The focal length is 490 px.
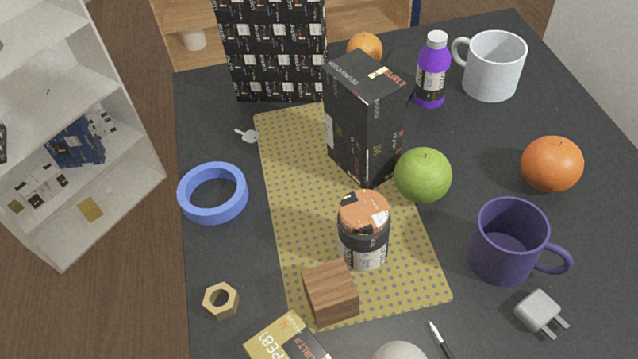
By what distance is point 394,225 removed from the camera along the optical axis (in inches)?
26.87

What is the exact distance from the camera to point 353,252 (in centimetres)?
60.3

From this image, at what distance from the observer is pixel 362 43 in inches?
33.77

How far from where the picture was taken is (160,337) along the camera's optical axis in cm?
158.3

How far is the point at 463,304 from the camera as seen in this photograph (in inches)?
23.74

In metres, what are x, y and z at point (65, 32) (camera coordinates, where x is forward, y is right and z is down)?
(1.415, -0.720, -0.416)

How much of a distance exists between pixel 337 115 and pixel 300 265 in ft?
0.682

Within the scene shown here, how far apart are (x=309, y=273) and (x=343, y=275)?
1.56 inches

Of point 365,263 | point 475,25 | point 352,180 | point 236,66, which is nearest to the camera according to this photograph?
point 365,263

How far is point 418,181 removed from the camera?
0.651 m

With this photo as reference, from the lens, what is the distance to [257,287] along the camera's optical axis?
637 millimetres

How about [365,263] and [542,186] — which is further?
[542,186]

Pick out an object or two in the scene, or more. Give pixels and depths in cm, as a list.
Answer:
- jar [363,229]: 56.4 cm
- mug [489,74]: 78.5 cm
- box [273,41]: 76.2 cm

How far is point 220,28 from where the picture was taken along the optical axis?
75.2cm

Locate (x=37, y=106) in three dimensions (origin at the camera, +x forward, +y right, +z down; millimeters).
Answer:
(1590, -899, -232)

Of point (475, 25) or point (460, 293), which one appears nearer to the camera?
point (460, 293)

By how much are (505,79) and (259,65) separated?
0.395 meters

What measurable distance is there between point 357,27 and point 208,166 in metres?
1.377
